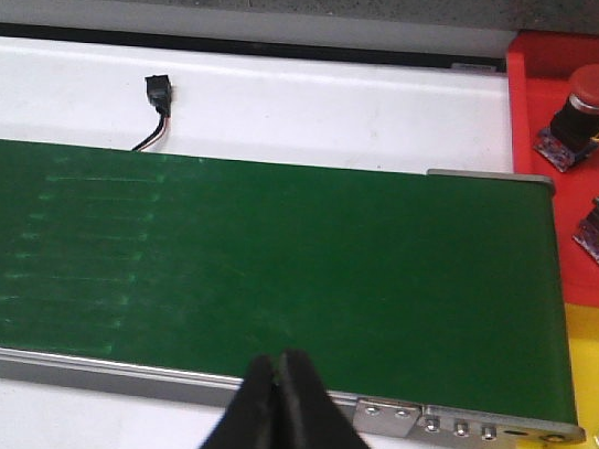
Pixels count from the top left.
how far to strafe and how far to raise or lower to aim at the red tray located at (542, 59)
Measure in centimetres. Right by 22 centimetres and up by 6 centimetres.
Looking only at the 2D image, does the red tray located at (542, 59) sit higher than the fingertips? Yes.
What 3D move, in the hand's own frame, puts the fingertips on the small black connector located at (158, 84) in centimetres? Left by 11 centimetres, up by 4 centimetres and forward by 40 centimetres.
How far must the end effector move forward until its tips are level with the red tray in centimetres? 39 centimetres.
